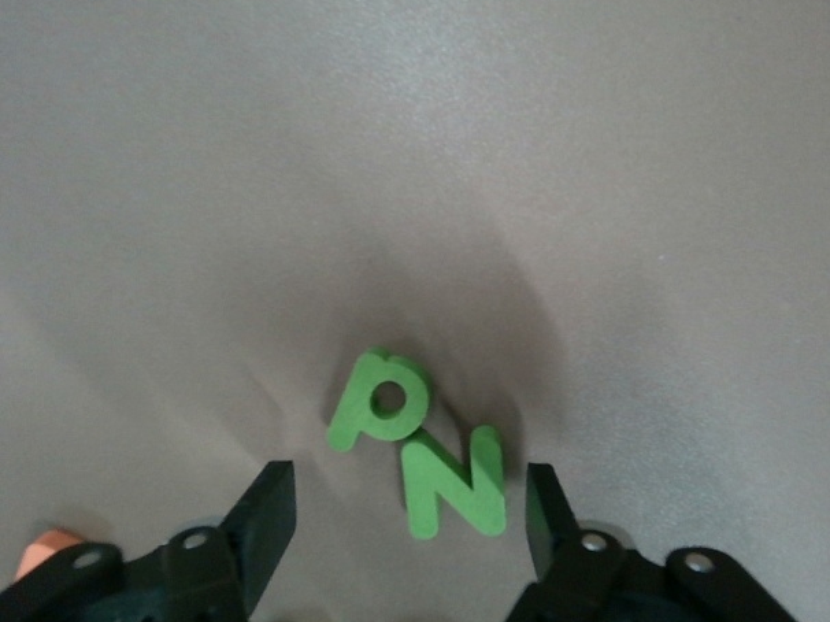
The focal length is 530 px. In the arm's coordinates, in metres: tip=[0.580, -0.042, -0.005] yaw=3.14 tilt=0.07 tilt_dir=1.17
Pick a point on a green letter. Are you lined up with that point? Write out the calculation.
Green letter: at (433, 474)
Where the gripper would land: (409, 503)
Gap right in the image ≈ 0.008 m
Gap up in the image ≈ 0.012 m
Image right, in the arm's axes = (cos(yaw), sin(yaw)) = (cos(3.14), sin(3.14)) = (-1.000, 0.002)
Image up, in the arm's axes = (-sin(yaw), cos(yaw)) = (-0.002, -1.000)
Move = gap right × image right + gap up × image up = 0.008 × (-1.000, 0.002) + 0.012 × (-0.002, -1.000) = (-0.008, -0.012) m
New position = tip + move = (0.580, -0.042) + (-0.008, -0.012) = (0.572, -0.054) m
Distance to move = √((-0.008)² + (-0.012)²) = 0.014 m
Lined up (within 0.02 m)? 0.014 < 0.02, so yes
